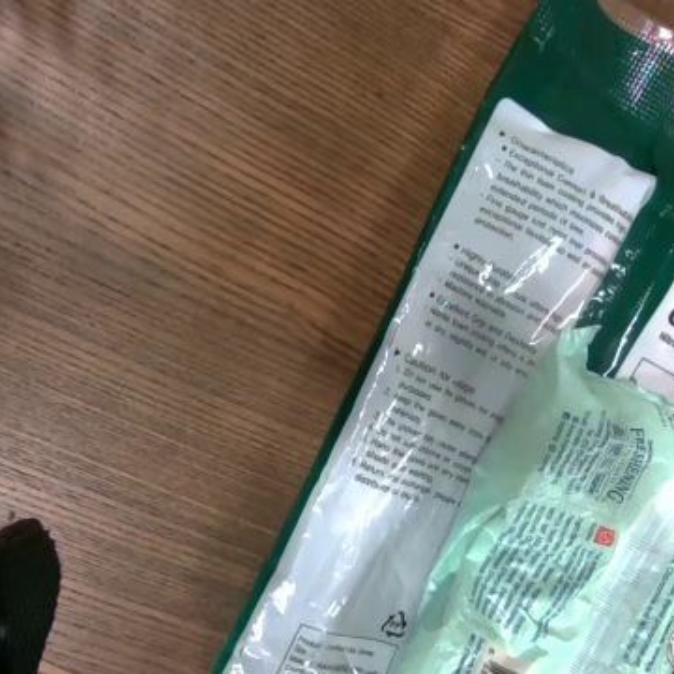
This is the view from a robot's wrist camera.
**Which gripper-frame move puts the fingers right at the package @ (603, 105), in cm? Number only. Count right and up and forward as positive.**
(+6.8, +5.5, +12.1)

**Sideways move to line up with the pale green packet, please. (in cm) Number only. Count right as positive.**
+5.8

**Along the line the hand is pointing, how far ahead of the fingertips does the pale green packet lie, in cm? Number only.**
5.1

